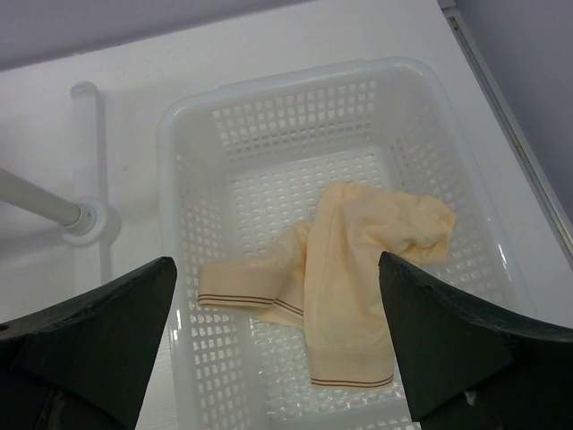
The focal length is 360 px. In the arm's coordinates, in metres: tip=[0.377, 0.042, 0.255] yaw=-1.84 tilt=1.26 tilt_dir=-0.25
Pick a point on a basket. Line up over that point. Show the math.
Basket: at (295, 75)
Spot straight below the gripper: (296, 318)
Gap right in the picture ≈ 0.007 m
Gap up in the picture ≈ 0.207 m
Picture right, in the arm's axes = (cos(yaw), sin(yaw)) = (cos(-1.84), sin(-1.84)) = (-0.266, -0.964)
Picture up, in the arm's axes = (-sin(yaw), cos(yaw)) = (0.964, -0.266)
Move = gap right × picture right + gap up × picture up = 0.007 × (-0.266, -0.964) + 0.207 × (0.964, -0.266) = (0.198, -0.062) m
Target = tip + move = (0.377, 0.042) + (0.198, -0.062) = (0.575, -0.020) m
Distance to move = √(0.198² + (-0.062)²) = 0.207 m
Lined up before the move (within 0.02 m)? 0.207 ≥ 0.02, so no
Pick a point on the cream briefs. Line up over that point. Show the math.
Cream briefs: at (349, 270)
Spot straight below the gripper: (296, 318)
Gap right in the picture ≈ 0.052 m
Gap up in the picture ≈ 0.040 m
Picture right, in the arm's axes = (cos(yaw), sin(yaw)) = (cos(-1.84), sin(-1.84)) = (-0.266, -0.964)
Picture up, in the arm's axes = (-sin(yaw), cos(yaw)) = (0.964, -0.266)
Move = gap right × picture right + gap up × picture up = 0.052 × (-0.266, -0.964) + 0.040 × (0.964, -0.266) = (0.025, -0.061) m
Target = tip + move = (0.377, 0.042) + (0.025, -0.061) = (0.402, -0.019) m
Distance to move = √(0.025² + (-0.061)²) = 0.066 m
Lined up before the move (within 0.02 m)? 0.066 ≥ 0.02, so no
